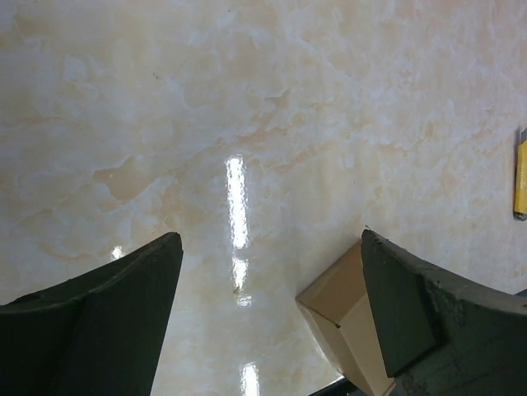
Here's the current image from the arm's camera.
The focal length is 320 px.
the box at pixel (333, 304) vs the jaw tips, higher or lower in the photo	lower
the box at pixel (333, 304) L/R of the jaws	right
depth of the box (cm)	28.7
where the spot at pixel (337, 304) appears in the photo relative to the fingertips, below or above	below
